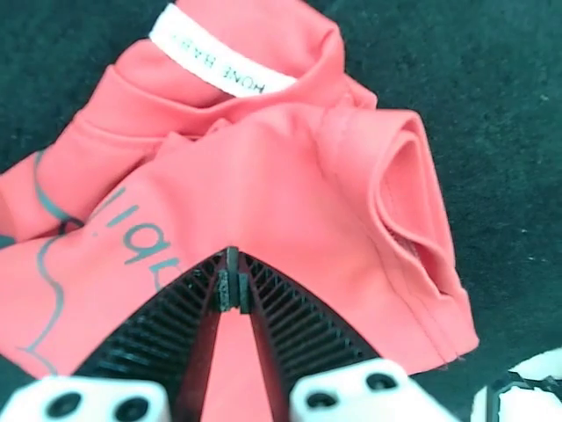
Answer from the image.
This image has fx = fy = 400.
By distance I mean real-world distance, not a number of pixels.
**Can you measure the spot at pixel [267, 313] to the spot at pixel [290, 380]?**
It comes to 2.1 cm.

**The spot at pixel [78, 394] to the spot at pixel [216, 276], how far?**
Around 5.1 cm.

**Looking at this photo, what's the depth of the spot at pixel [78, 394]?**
Around 7.1 cm.

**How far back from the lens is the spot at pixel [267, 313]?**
9.9 cm.

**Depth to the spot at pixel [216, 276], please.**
Close to 11.8 cm.

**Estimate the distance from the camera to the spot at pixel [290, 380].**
8.0 cm, roughly.

